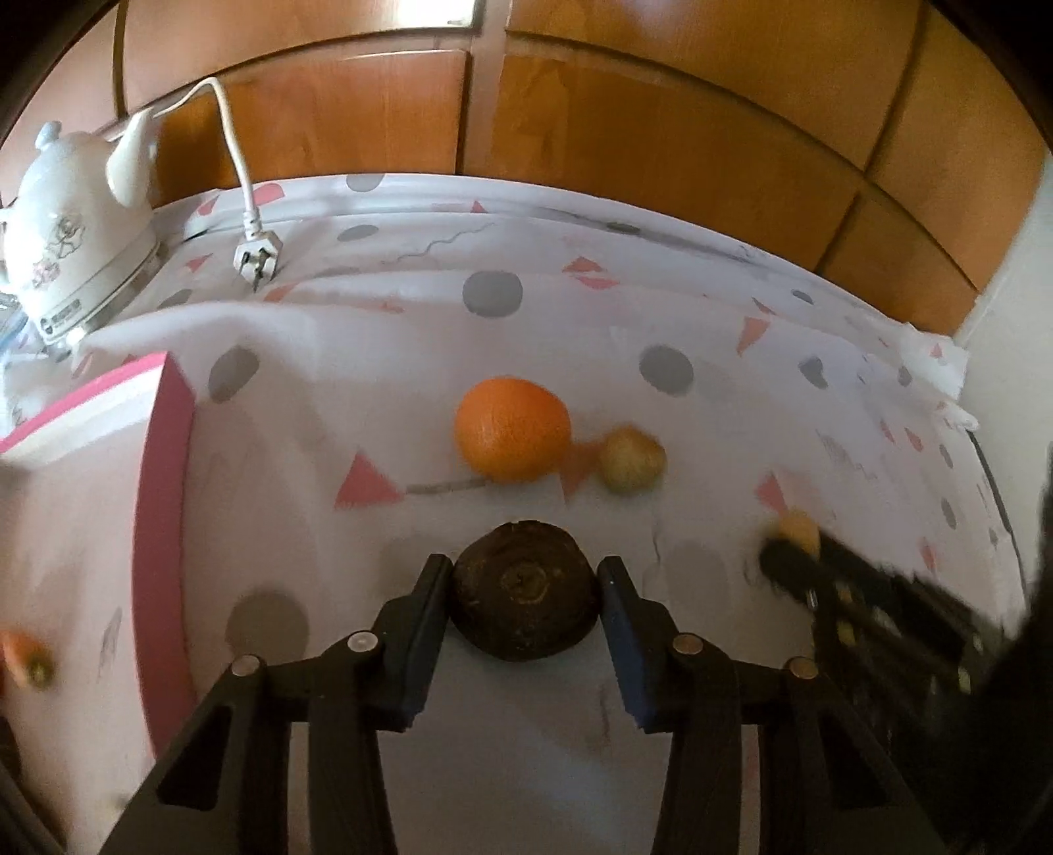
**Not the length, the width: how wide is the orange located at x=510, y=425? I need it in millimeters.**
40 mm

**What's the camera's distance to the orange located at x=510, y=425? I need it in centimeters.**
13.0 cm

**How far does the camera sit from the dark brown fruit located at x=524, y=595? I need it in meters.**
0.098 m

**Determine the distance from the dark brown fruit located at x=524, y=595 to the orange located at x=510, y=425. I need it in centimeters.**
5.5 cm

